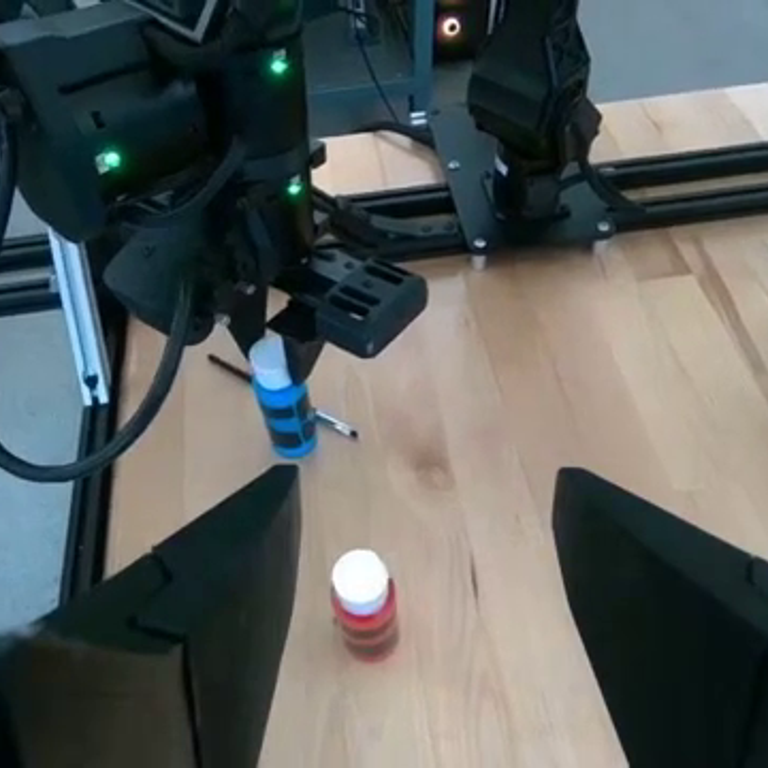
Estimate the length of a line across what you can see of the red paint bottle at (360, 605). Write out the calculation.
True size ≈ 3.2 cm
Edges: (334, 607), (396, 604)
Size in pixels = √((396 - 334)² + (607 - 604)²) = 62 px
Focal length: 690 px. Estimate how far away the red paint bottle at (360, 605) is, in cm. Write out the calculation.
Distance from the camera = focal length × true size / size in pixels = 690 × 3.2 / 62 = 35.6 cm
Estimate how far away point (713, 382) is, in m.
0.510
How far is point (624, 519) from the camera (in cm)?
8.4
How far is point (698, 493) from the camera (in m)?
0.457
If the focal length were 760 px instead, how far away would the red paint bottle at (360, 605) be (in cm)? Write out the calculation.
Distance from the camera = focal length × true size / size in pixels = 760 × 3.2 / 62 = 39.2 cm
